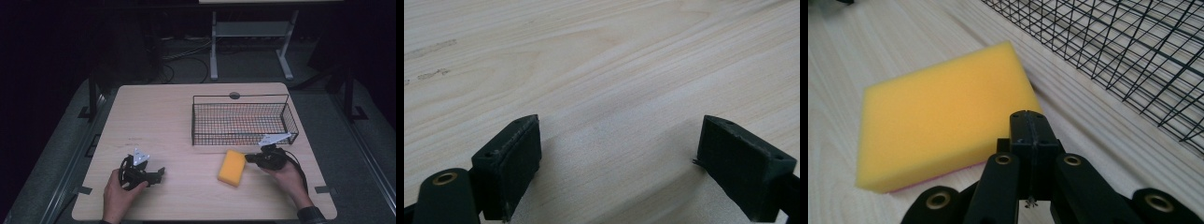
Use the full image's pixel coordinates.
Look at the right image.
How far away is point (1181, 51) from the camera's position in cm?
14.9

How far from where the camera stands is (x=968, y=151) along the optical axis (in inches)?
4.48

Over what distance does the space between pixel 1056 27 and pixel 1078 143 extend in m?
0.108

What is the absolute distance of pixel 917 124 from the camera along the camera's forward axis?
12.2cm

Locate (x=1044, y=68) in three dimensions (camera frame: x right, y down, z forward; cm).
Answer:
(3.1, -3.4, 16.2)

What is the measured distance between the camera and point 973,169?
0.128 meters

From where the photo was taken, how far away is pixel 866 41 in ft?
0.698

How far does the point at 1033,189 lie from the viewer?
76mm

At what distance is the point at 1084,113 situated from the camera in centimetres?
13.9

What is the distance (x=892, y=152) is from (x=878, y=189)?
0.025 meters

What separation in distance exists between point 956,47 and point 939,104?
0.267 ft

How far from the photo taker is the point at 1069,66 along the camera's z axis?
159 millimetres

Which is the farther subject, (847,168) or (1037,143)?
(847,168)

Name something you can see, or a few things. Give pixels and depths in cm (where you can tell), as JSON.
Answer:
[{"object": "basket", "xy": [1124, 51]}, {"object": "sponge", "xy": [943, 119], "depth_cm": 12.1}]

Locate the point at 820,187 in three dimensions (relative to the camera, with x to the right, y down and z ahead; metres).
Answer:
(-0.129, 0.053, 0.141)

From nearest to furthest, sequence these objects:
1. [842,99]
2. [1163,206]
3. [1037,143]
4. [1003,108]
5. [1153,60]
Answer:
[1163,206] → [1037,143] → [1003,108] → [1153,60] → [842,99]

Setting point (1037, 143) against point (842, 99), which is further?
point (842, 99)

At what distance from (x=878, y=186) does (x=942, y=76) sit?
0.251ft
